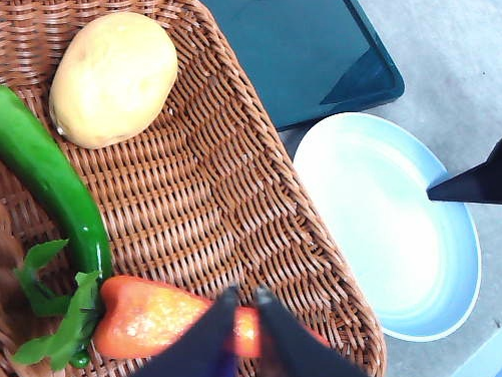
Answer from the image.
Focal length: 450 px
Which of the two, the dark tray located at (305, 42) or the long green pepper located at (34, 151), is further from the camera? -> The dark tray
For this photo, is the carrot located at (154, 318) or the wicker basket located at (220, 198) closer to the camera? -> The carrot
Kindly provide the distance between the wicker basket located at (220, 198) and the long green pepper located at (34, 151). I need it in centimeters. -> 12.3 cm
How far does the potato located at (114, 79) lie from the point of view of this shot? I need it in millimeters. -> 253 mm
